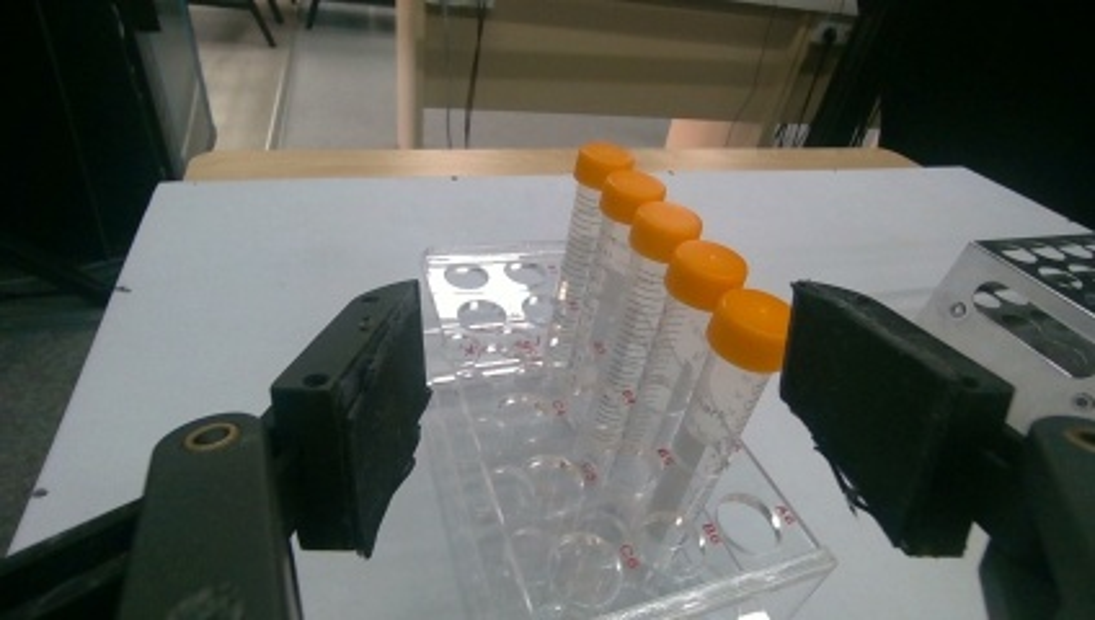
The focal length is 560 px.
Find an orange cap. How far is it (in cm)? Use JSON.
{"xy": [708, 269], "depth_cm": 14.8}
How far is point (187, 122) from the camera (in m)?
1.452
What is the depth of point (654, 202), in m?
0.175
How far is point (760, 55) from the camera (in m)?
1.655
